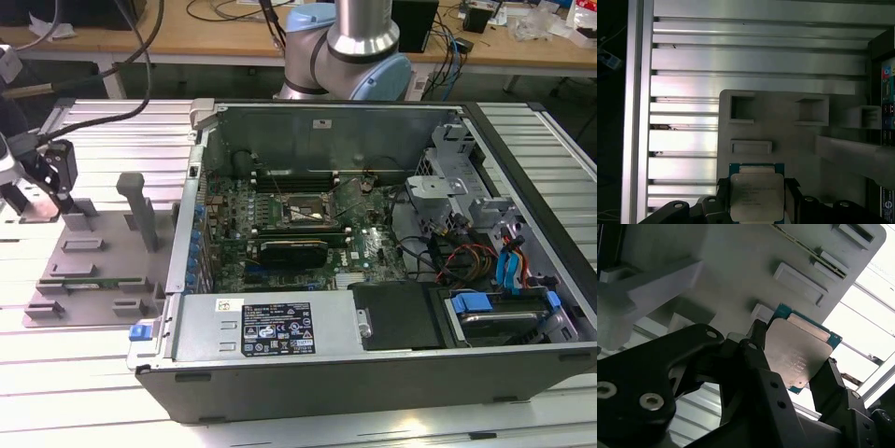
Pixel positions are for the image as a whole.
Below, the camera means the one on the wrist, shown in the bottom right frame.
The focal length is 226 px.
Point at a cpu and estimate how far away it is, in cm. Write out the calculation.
Location: (798, 355)
Endpoints: (766, 331), (820, 367)
Size in pixels = √((820 − 766)² + (367 − 331)²) = 65 px
Real size ≈ 4.2 cm
Depth = focal length × real size / size in pixels = 226 × 4.2 / 65 = 14.6 cm
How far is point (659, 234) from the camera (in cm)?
21.5
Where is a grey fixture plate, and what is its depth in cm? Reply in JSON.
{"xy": [739, 264], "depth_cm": 22.7}
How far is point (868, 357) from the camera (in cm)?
28.5
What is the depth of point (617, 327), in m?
0.117
